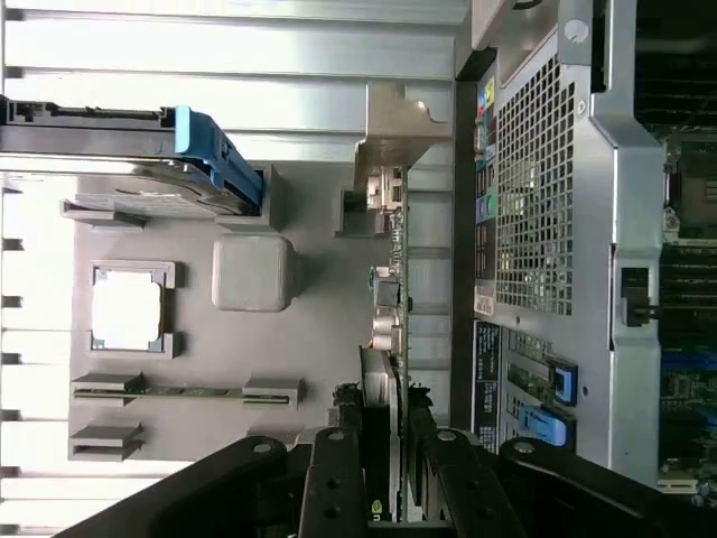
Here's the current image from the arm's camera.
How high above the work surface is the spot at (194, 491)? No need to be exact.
22 cm
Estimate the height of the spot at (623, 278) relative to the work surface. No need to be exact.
16 cm
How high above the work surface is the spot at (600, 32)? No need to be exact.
15 cm
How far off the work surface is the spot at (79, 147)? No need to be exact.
15 cm
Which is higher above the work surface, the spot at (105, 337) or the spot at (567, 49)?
the spot at (567, 49)
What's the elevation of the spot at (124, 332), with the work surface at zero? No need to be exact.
2 cm
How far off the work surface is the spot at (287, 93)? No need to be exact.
0 cm
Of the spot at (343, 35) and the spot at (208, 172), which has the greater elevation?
the spot at (208, 172)
